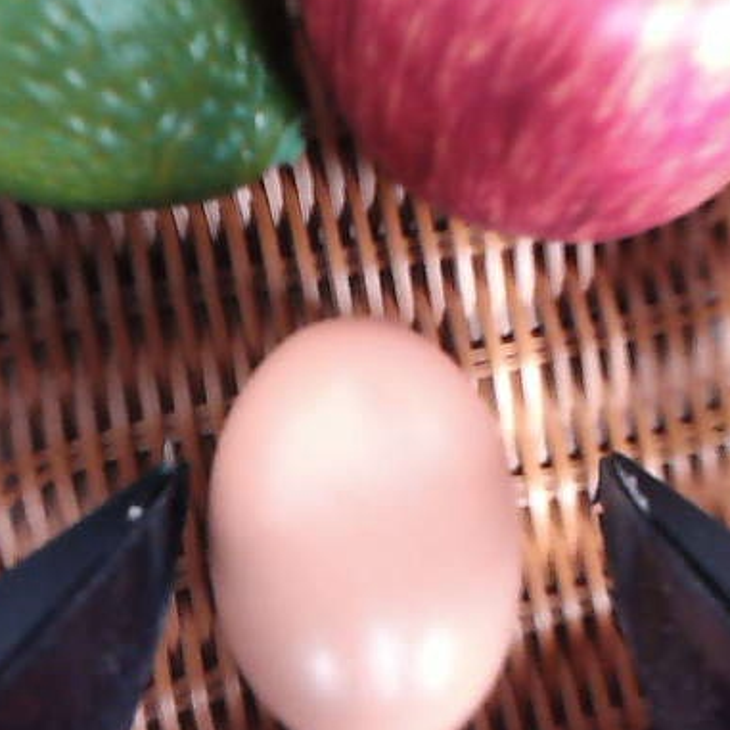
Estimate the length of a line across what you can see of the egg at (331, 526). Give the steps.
True span: about 4.1 cm
Edges: (209, 526), (518, 526)
Span in the image = 518 - 209 = 309 px
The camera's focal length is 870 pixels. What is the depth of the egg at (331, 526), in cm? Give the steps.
Distance = focal length * true span / span in the image = 870 * 4.1 / 309 = 11.5 cm
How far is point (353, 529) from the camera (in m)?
0.11
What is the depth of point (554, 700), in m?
0.15
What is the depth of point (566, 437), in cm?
15.1
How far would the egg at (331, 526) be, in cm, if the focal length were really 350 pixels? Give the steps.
Distance = focal length * true span / span in the image = 350 * 4.1 / 309 = 4.6 cm
